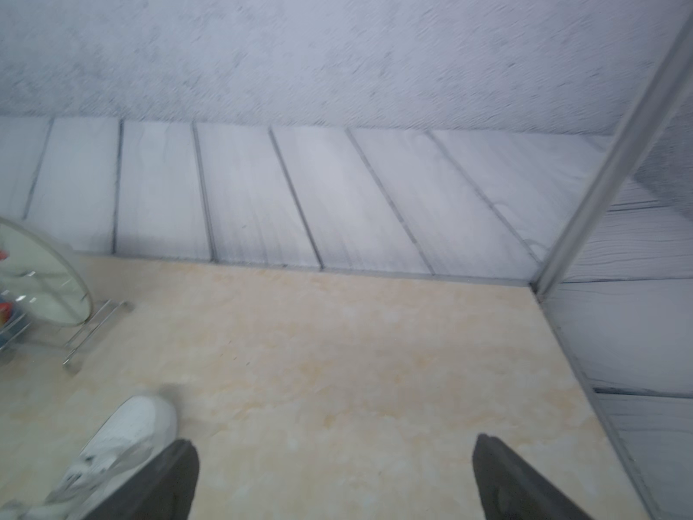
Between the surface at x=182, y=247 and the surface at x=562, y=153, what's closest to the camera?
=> the surface at x=562, y=153
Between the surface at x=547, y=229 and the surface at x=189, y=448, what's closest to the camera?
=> the surface at x=189, y=448
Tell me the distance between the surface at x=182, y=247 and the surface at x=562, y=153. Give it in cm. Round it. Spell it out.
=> sixty-nine centimetres
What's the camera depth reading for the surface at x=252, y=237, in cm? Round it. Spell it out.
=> fifty-seven centimetres
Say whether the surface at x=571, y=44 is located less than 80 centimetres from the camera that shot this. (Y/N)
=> Y
